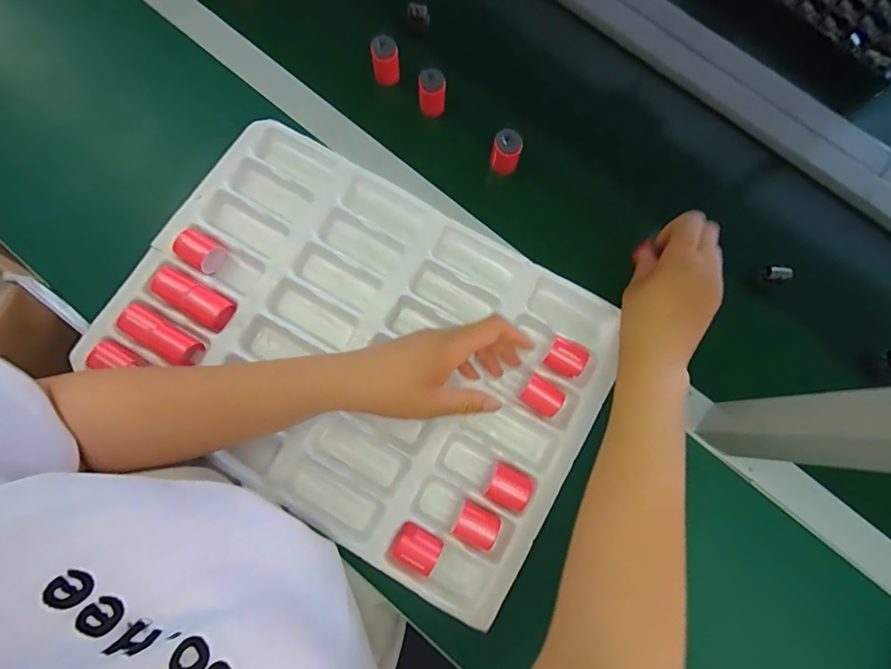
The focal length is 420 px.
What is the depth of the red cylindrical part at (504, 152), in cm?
46.5
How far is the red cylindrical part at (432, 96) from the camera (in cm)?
47.9
